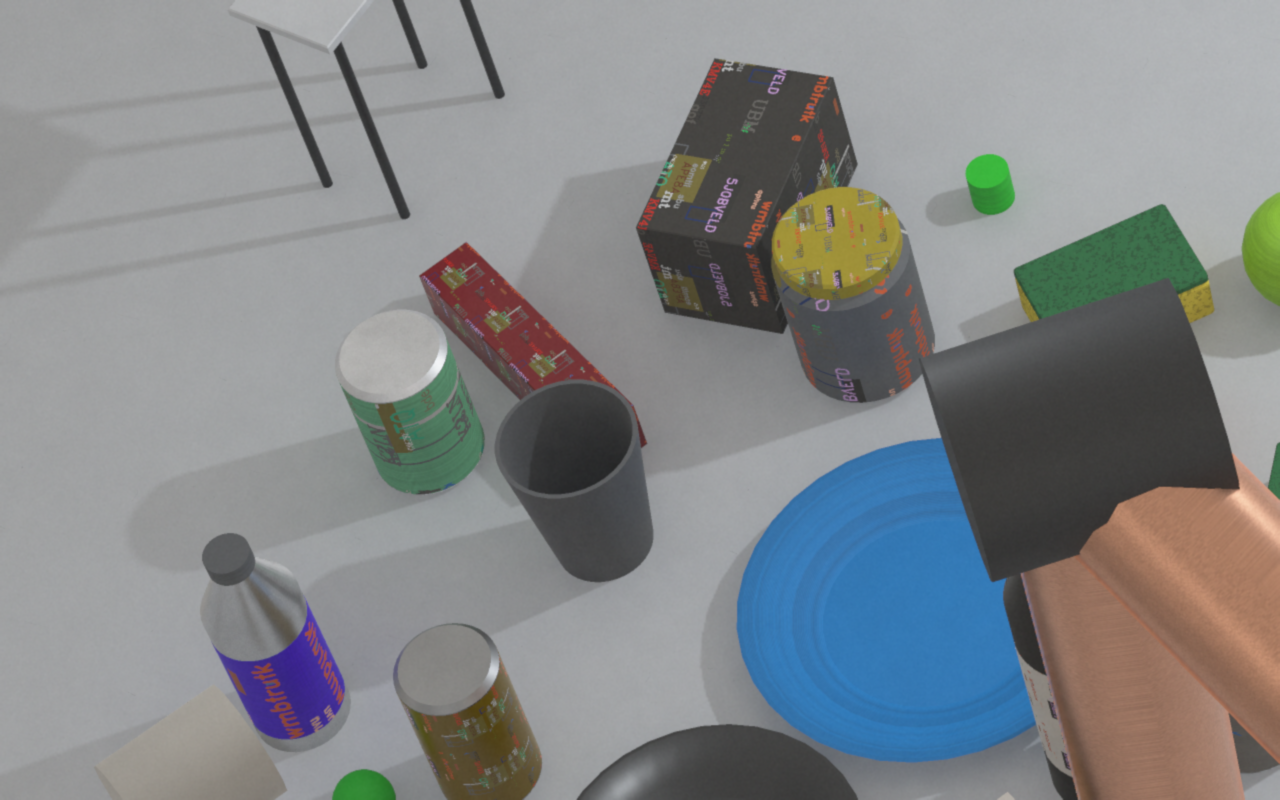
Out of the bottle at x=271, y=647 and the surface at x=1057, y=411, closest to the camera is the surface at x=1057, y=411.
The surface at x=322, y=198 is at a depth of 334 cm.
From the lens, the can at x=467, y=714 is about 292 cm away.
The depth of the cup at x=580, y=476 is 311 cm.
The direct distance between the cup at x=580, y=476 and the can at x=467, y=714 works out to 25 cm.
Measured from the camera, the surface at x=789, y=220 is 308 cm away.
